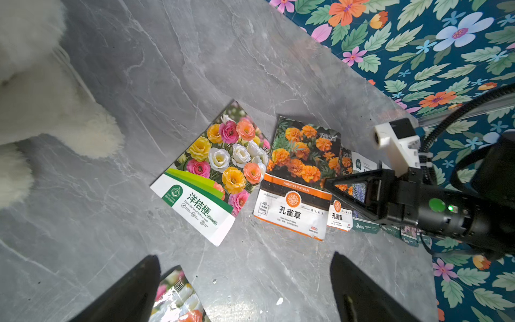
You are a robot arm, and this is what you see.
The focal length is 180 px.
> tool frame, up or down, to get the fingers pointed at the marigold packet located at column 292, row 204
down
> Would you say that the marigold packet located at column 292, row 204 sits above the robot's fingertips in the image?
yes
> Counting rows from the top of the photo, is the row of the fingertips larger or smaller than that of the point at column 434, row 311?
smaller
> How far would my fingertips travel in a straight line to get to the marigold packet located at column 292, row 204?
0.231 m
